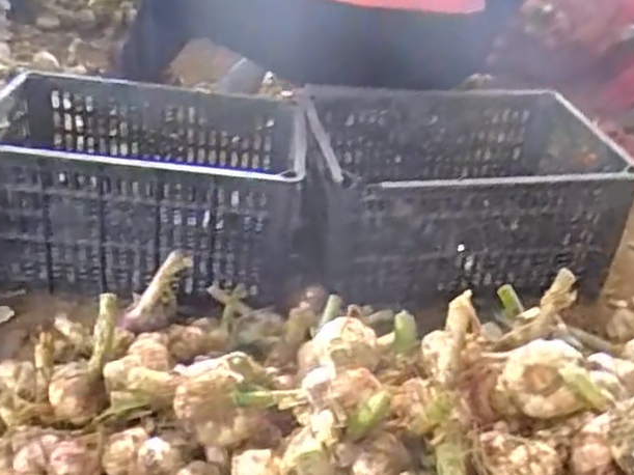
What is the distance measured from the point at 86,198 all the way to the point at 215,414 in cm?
42.6

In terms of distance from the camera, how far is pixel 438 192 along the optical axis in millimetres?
953

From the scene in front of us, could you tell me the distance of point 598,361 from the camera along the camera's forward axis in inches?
25.61

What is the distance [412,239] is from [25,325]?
1.797ft

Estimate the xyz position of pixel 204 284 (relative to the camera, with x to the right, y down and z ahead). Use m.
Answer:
(-0.154, 0.065, 0.956)

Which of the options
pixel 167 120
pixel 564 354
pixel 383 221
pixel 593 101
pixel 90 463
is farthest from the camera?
pixel 593 101

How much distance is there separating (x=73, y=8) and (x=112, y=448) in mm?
1724

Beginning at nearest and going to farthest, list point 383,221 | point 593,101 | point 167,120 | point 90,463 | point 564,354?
point 564,354 → point 90,463 → point 383,221 → point 167,120 → point 593,101

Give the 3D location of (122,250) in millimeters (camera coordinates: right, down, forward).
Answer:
(-266, 18, 956)

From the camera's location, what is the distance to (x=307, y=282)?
1002mm

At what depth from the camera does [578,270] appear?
1088 mm

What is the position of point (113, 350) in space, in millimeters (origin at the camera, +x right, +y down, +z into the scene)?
(-214, 118, 732)

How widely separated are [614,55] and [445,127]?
2.754ft

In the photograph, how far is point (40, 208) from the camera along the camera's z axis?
900 mm

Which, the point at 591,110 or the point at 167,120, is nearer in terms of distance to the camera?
the point at 167,120

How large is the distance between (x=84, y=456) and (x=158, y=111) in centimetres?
62.7

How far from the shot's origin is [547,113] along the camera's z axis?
121.7 cm

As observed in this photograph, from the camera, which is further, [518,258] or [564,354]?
[518,258]

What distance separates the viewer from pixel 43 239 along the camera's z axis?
932 mm

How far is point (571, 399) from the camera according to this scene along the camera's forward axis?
53.2 cm

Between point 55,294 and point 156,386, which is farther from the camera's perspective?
point 55,294

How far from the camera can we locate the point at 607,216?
1036 mm

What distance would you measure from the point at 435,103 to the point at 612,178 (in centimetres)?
34.2
